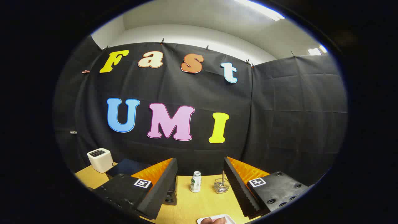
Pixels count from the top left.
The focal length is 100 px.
Depth to the toaster oven located at (x=125, y=166), please.
(A) 37.2 centimeters
(B) 18.1 centimeters
=> A
Is distance camera to the small white bottle located at (x=195, y=181) smaller than 20 centimeters?
(A) No
(B) Yes
=> A
Estimate the real-world distance between the small white bottle located at (x=195, y=181) and point (x=147, y=134).
(A) 53.5 centimeters
(B) 29.4 centimeters
=> A
Could you estimate how far point (x=183, y=60) is from the camera?
(A) 79.2 centimeters
(B) 50.2 centimeters
=> A
